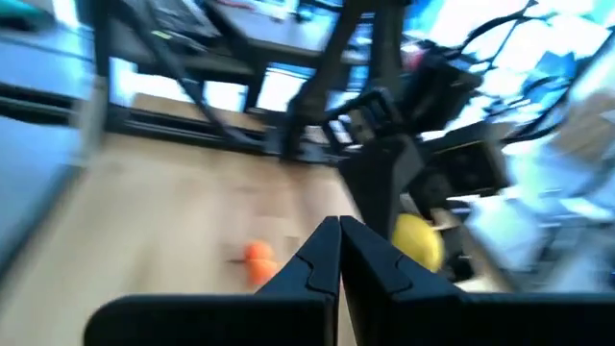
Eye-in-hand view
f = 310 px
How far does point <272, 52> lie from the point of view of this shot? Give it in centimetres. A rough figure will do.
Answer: Approximately 88 centimetres.
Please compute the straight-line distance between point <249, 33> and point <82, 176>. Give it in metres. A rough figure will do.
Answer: Approximately 0.60 metres.
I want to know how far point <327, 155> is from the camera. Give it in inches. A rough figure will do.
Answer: Approximately 28 inches.
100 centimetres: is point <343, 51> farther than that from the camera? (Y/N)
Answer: N.
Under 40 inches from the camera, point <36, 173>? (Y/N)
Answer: Y.
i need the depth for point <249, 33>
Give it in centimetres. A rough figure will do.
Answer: Approximately 88 centimetres.
